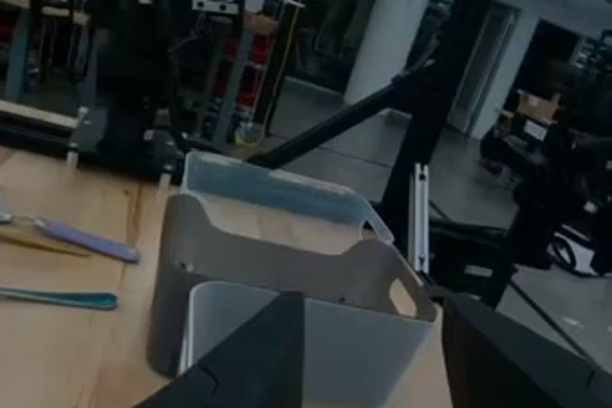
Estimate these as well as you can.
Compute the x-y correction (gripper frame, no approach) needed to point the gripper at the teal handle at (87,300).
To center the teal handle at (87,300) on the tool axis, the gripper moves 19.5 centimetres left and 14.9 centimetres down.
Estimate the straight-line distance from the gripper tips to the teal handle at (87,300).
The fingertips are 38.5 centimetres from the teal handle at (87,300).
